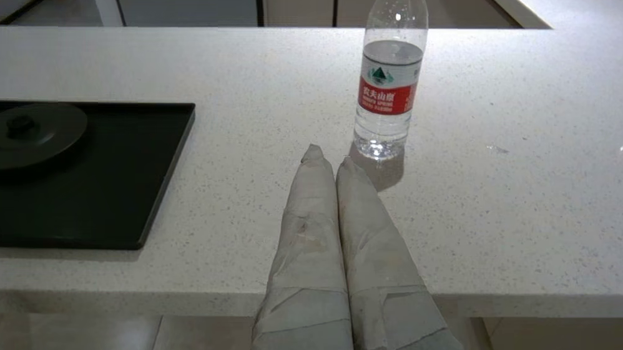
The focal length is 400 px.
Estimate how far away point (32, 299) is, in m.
0.348
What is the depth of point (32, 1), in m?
3.097
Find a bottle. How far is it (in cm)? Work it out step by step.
Pixel: (396, 34)
Opposite edges: (362, 63), (419, 71)
Apparent span = sqrt((419 - 362)^2 + (71 - 63)^2) = 58 px
Physical span: about 5.8 cm
Depth = focal length * physical span / apparent span = 400 * 5.8 / 58 = 40.0 cm
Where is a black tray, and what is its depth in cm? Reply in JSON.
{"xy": [82, 204], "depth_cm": 41.3}
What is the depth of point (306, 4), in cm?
183.0
